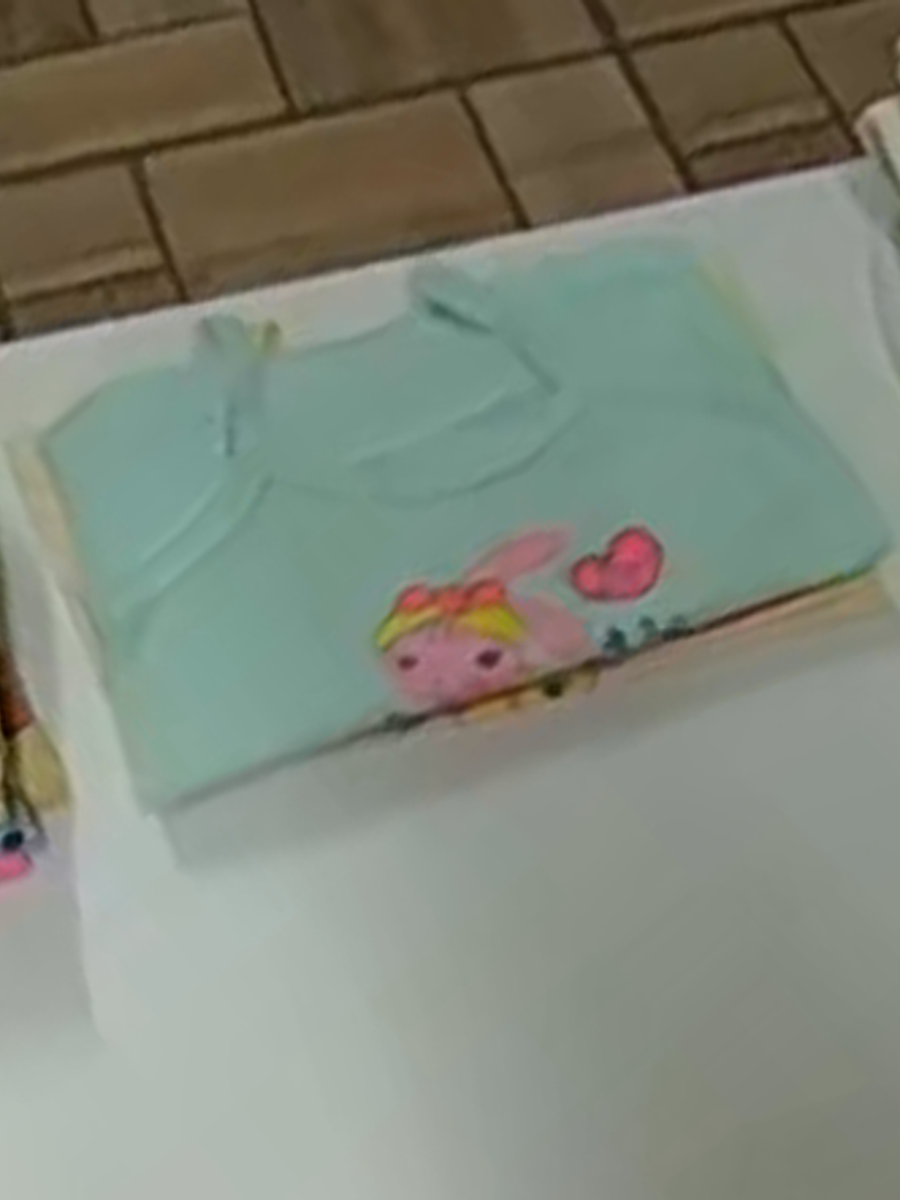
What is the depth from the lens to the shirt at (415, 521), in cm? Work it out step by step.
Edge pixels: (80, 600), (781, 375)
Actual size across the view: about 24.1 cm
Apparent size = sqrt((781 - 80)^2 + (600 - 375)^2) = 736 px
Focal length: about 2110 px
Depth = focal length * actual size / apparent size = 2110 * 24.1 / 736 = 69.1 cm
